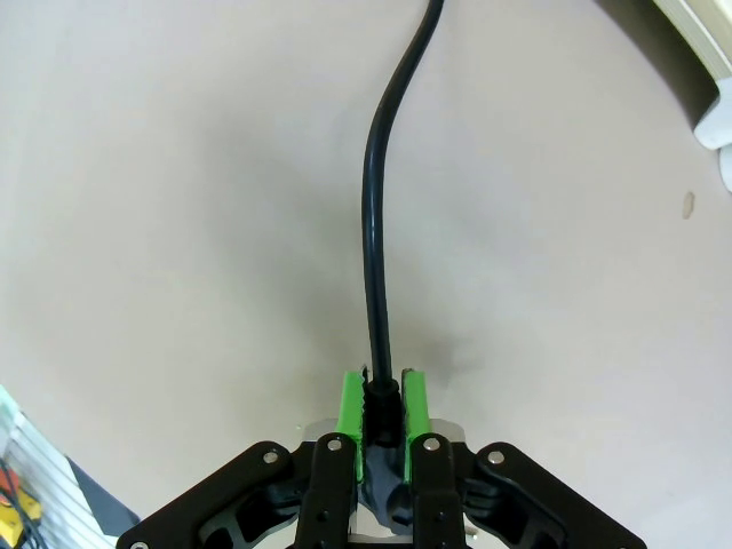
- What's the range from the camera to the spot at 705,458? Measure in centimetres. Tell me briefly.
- The range from the camera to the spot at 705,458 is 21cm.
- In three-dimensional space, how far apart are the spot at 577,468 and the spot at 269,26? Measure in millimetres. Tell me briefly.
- Measured in 3D, the distance from the spot at 577,468 to the spot at 269,26 is 286mm.
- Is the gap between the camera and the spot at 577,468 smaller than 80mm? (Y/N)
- N.
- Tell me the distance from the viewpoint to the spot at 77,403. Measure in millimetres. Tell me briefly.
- In camera coordinates, the spot at 77,403 has a depth of 190mm.
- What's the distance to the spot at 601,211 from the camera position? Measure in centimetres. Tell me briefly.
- The spot at 601,211 has a depth from the camera of 18cm.
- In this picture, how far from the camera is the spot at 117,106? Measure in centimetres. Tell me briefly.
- From where the picture was taken, the spot at 117,106 is about 16cm away.
